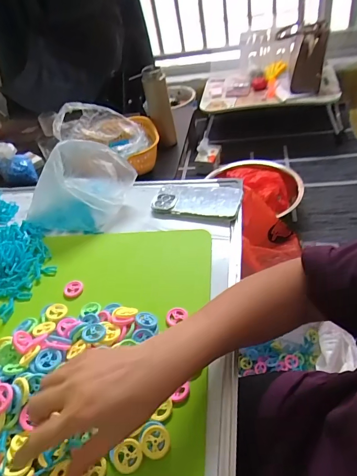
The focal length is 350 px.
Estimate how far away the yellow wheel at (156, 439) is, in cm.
37.0
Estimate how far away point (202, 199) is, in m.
0.665
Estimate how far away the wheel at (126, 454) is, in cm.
36.2
